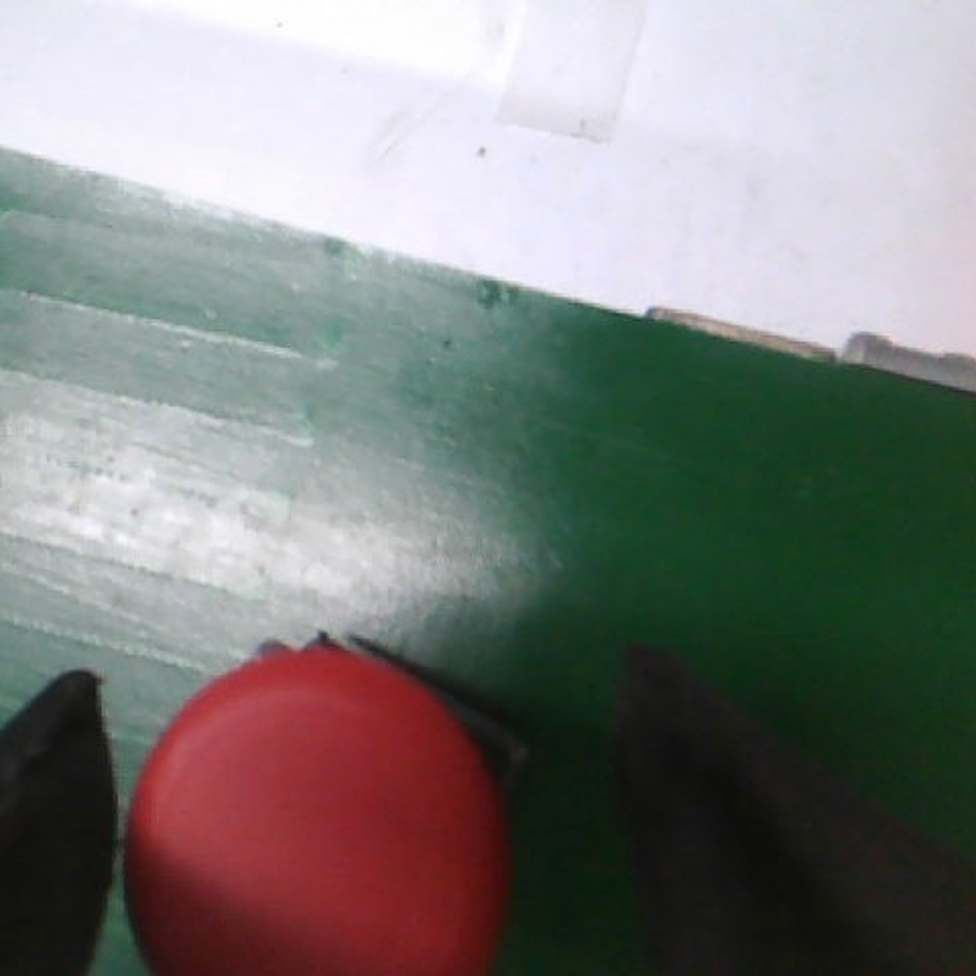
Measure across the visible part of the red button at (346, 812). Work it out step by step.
Real size: about 3.6 cm
Endpoints: (131, 812), (501, 812)
Apparent size = 501 - 131 = 370 px
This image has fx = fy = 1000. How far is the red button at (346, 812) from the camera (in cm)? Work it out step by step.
Distance = focal length * real size / apparent size = 1000 * 3.6 / 370 = 9.7 cm
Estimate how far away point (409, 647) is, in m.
0.173
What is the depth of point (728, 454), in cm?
17.1
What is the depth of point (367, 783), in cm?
9.5
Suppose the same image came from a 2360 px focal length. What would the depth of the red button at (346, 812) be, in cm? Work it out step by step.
Distance = focal length * real size / apparent size = 2360 * 3.6 / 370 = 23.0 cm
